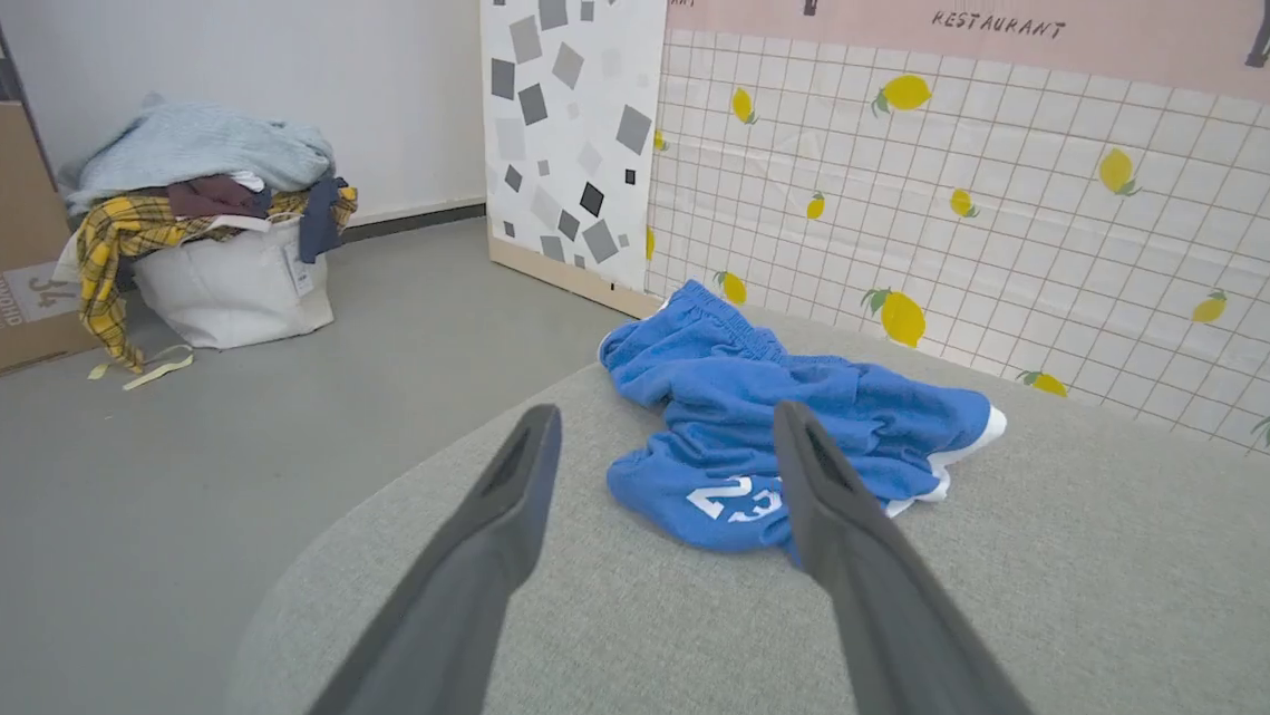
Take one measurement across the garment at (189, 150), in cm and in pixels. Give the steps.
Real size ≈ 46.3 cm
Opposite edges: (71, 161), (322, 138)
Size in the image = √((322 − 71)² + (161 − 138)²) = 252 px
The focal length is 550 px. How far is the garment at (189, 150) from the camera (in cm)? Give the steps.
Distance from the camera = focal length × real size / size in the image = 550 × 46.3 / 252 = 101.1 cm
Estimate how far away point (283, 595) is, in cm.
28.1
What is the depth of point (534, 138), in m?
1.313
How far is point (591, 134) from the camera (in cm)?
121.5
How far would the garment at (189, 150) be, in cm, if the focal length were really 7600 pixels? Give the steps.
Distance from the camera = focal length × real size / size in the image = 7600 × 46.3 / 252 = 1396.3 cm
